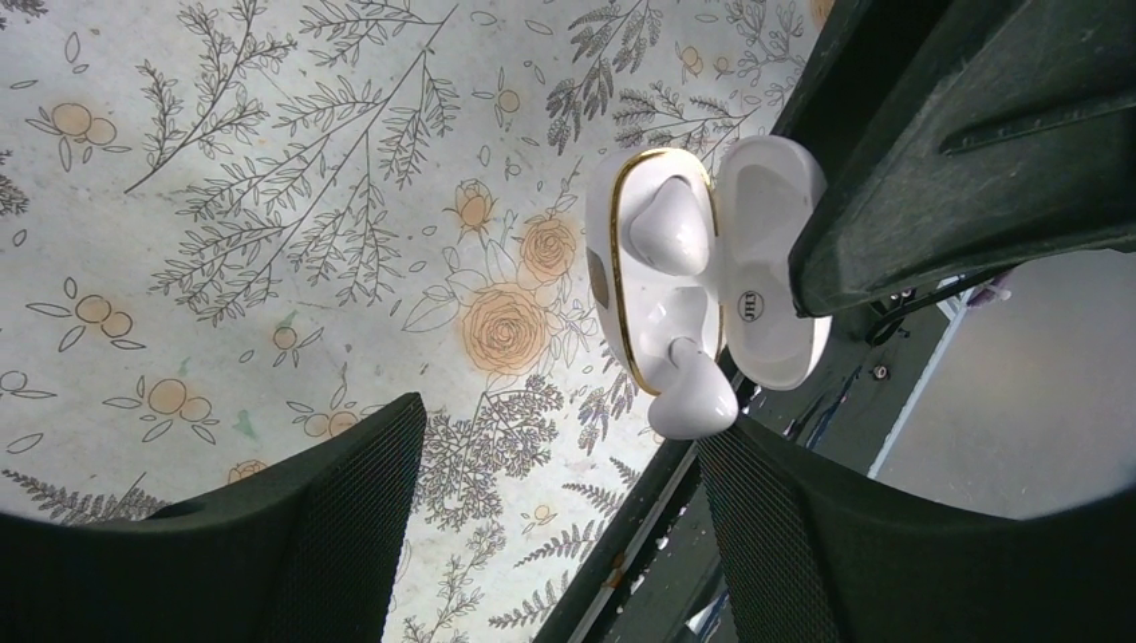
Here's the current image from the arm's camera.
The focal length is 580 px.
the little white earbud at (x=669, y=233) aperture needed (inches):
0.6
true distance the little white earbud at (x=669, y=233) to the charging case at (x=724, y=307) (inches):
1.1
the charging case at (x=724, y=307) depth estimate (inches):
5.0
